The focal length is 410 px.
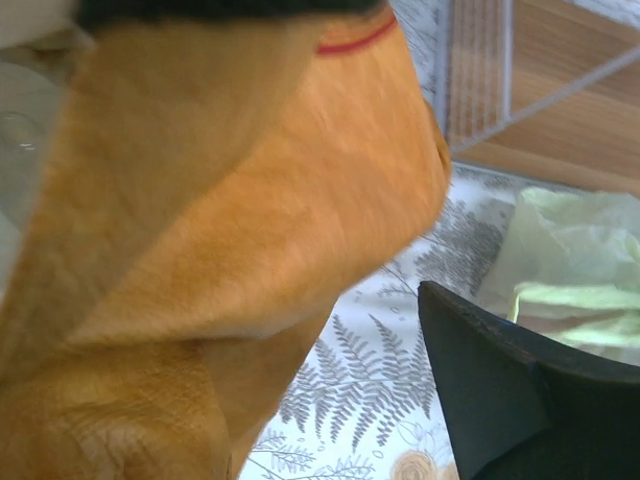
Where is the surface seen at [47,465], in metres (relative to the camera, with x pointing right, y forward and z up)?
(-0.046, 0.067, -0.038)

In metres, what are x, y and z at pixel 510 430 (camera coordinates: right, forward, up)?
(0.039, 0.083, -0.039)

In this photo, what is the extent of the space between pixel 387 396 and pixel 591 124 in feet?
1.07

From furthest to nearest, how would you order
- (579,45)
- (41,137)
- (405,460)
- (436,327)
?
(579,45) → (405,460) → (41,137) → (436,327)

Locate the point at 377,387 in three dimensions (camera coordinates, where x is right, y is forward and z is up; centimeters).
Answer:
(4.4, 31.4, -11.3)

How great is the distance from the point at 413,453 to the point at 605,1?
19.78 inches

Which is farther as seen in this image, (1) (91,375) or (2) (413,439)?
(2) (413,439)

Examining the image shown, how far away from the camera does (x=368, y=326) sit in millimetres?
317

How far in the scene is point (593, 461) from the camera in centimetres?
6.2

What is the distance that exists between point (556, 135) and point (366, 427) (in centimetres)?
31.3

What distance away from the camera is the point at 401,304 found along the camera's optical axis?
12.90 inches

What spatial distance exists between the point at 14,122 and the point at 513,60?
39.3 centimetres

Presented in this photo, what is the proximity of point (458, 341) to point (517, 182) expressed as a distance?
0.32 metres

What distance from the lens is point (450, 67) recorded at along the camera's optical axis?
35.5cm

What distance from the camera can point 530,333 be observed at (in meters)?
0.10

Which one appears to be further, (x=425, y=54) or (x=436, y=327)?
(x=425, y=54)

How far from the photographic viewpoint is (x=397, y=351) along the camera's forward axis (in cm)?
32.2

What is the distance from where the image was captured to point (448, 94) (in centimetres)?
35.1

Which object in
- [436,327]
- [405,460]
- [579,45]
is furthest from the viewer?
[579,45]

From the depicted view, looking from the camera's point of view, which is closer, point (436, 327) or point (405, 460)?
point (436, 327)

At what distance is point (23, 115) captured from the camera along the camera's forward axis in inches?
8.62

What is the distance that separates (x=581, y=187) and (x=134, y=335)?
0.43 metres

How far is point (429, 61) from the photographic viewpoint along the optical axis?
1.191 ft
